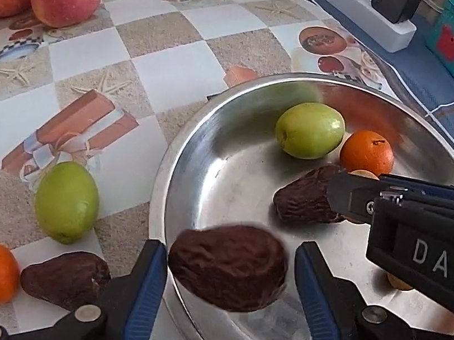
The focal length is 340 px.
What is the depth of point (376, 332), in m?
0.068
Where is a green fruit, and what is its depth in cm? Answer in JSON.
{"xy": [65, 201], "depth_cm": 16.6}
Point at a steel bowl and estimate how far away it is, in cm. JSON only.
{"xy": [188, 329], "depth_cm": 14.0}
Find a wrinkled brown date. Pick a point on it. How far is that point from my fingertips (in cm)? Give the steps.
Where the fingertips would meet: at (226, 247), depth ≈ 13.1 cm
Wrinkled brown date: at (228, 273), depth ≈ 10.6 cm
Ahead = object depth - fingertip depth = 10.6 - 13.1 = -2.5 cm
Right of the fingertips ≈ 0.1 cm
Down from the fingertips ≈ 0.2 cm
Total distance = √(ahead² + right² + down²) = √((-2.5)² + 0.1² + 0.2²) = 2.5 cm
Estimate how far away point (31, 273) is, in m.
0.155
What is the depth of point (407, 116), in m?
0.239
